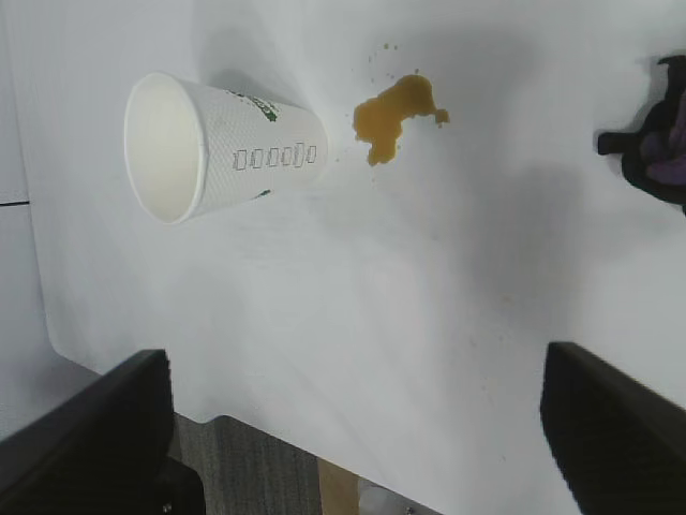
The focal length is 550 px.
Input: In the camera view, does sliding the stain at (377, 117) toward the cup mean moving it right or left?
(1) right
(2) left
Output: (2) left
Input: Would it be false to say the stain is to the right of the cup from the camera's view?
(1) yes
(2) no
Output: (2) no
